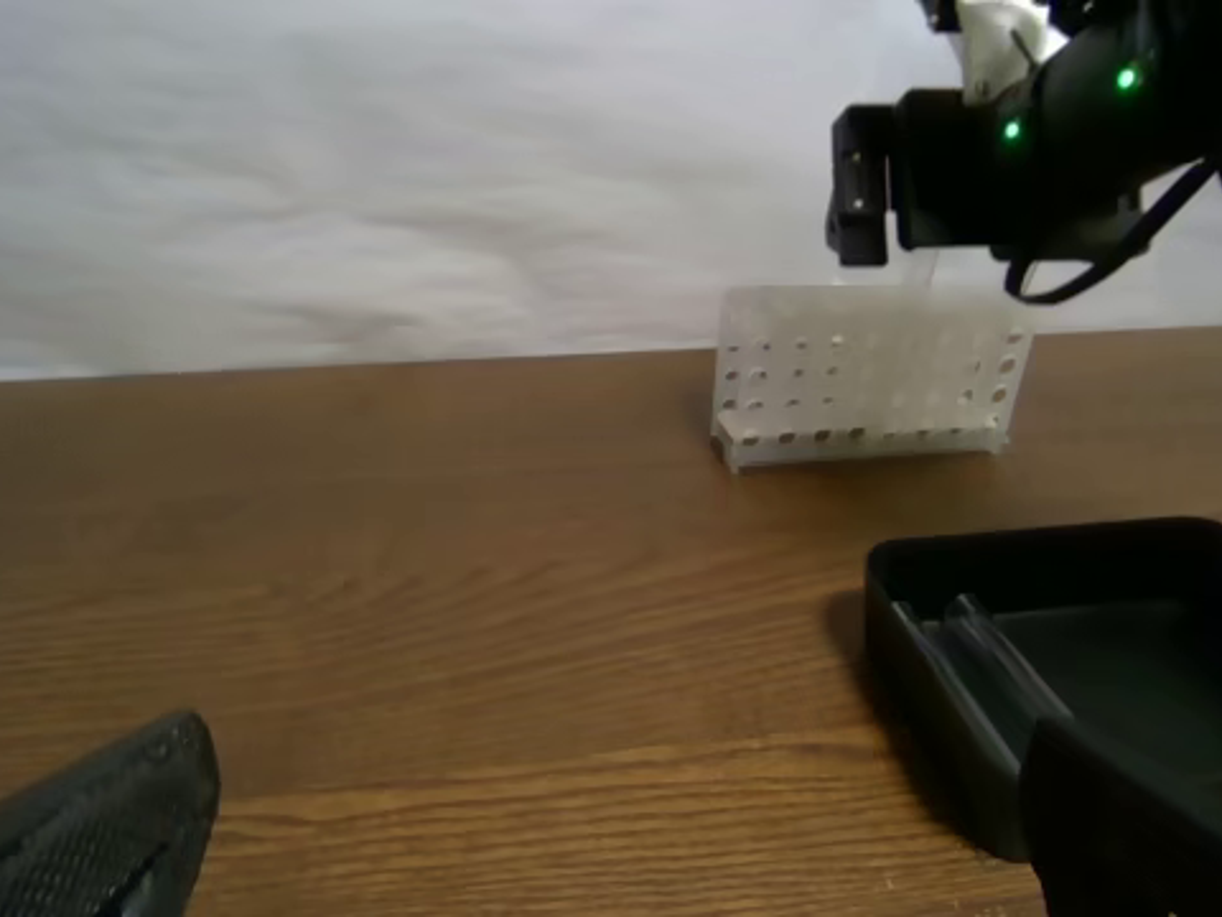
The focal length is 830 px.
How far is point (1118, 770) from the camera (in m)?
0.08
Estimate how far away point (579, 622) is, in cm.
37.0
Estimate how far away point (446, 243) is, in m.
0.57
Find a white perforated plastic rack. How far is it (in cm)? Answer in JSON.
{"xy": [869, 370], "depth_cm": 47.0}
